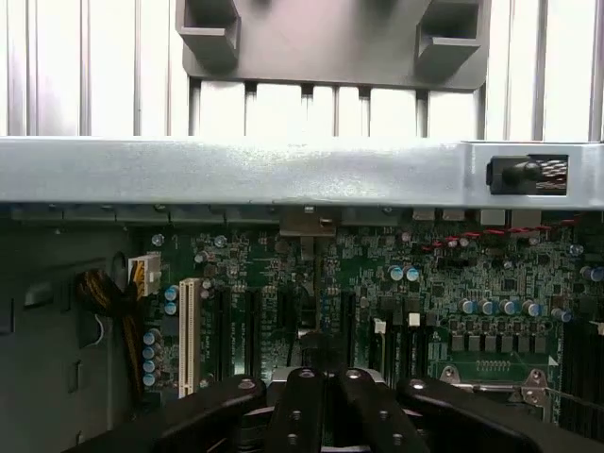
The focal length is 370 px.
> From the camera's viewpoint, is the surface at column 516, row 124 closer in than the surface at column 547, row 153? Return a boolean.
False
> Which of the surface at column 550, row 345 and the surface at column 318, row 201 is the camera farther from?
The surface at column 550, row 345
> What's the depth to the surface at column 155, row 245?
24.6cm
